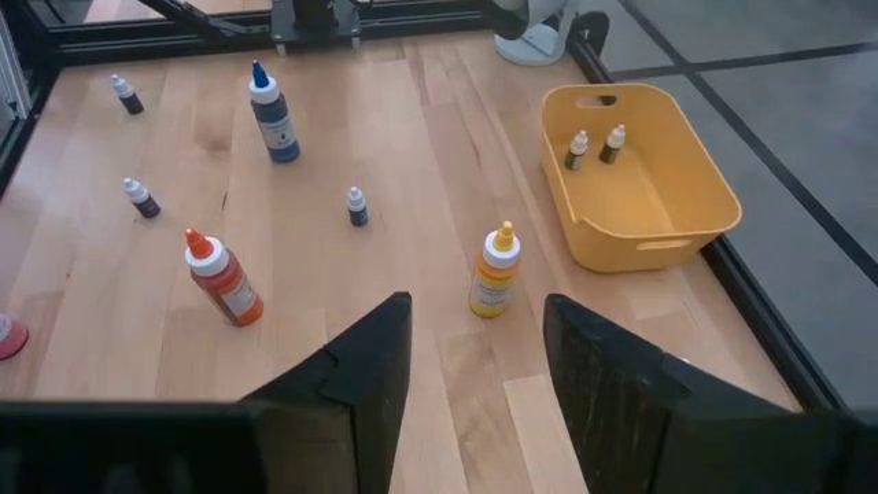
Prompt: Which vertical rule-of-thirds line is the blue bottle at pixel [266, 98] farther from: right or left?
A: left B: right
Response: B: right

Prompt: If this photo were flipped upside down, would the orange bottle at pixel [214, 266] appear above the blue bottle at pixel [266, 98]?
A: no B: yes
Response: B: yes

